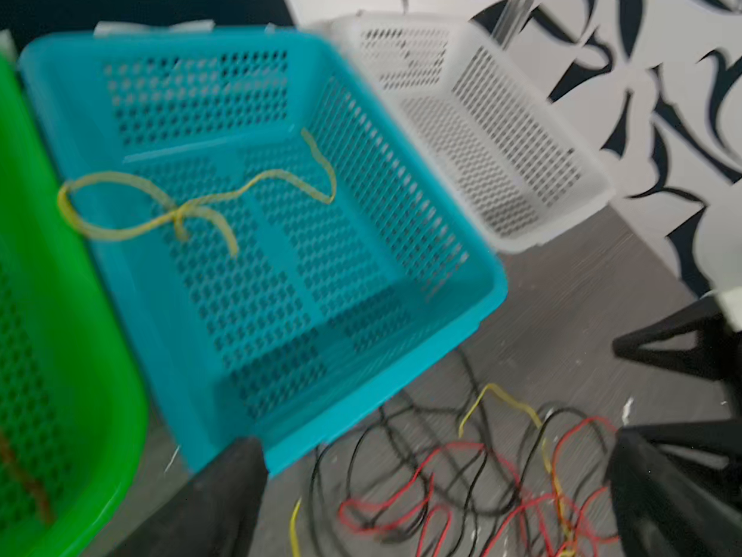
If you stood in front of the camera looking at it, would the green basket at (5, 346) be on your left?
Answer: No
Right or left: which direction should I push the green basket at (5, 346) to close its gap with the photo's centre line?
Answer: Right
